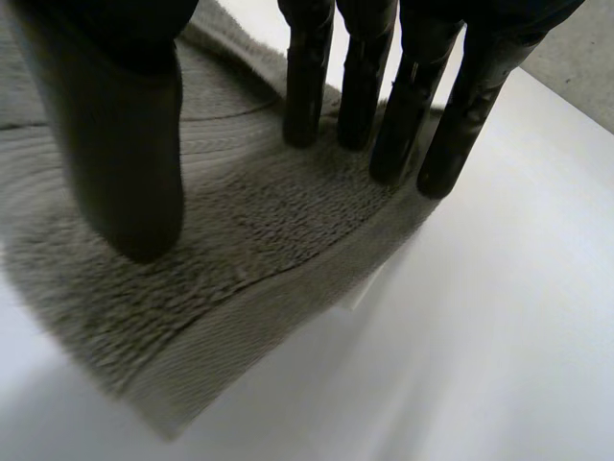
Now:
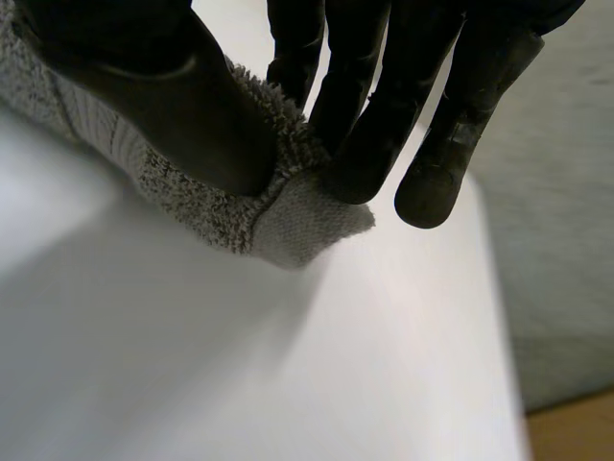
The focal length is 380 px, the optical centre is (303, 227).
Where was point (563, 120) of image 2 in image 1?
out of view
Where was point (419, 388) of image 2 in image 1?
out of view
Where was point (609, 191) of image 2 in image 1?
out of view
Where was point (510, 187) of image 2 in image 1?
out of view
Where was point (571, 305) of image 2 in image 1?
out of view
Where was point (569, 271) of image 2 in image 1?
out of view
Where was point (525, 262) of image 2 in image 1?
out of view
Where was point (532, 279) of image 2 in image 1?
out of view
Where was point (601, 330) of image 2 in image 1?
out of view
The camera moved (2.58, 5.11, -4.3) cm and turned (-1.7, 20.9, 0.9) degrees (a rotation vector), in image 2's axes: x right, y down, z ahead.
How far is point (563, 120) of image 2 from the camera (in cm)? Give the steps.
Same point in image 1: out of view, so can't triangulate
Estimated depth: about 56.1 cm
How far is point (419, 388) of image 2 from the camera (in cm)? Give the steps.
Same point in image 1: out of view, so can't triangulate
Estimated depth: about 23.4 cm
